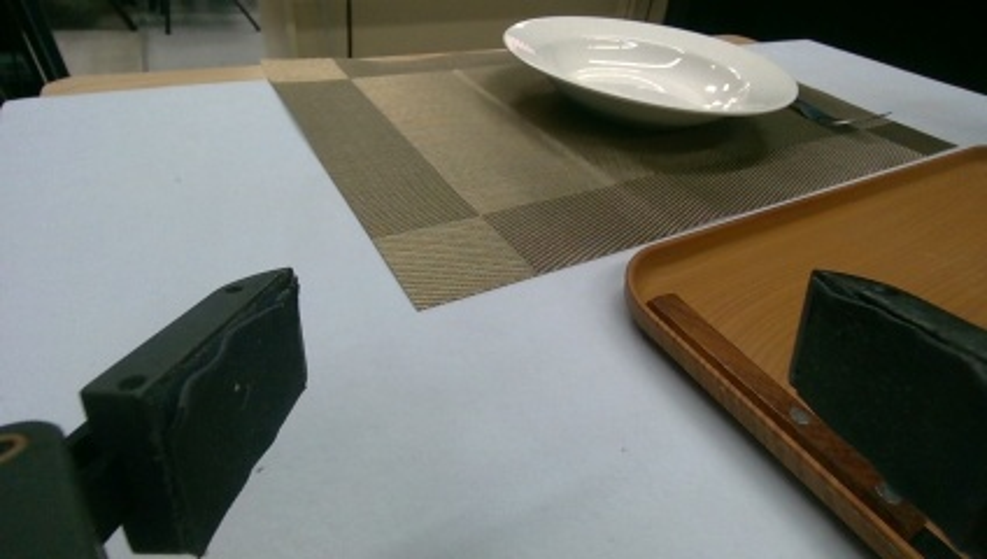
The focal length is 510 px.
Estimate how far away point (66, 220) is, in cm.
21.9
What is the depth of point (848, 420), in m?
0.081
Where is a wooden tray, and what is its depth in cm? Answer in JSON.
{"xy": [892, 229], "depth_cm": 27.2}
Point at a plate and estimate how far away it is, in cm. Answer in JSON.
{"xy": [655, 75], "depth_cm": 42.4}
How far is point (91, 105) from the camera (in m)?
0.305
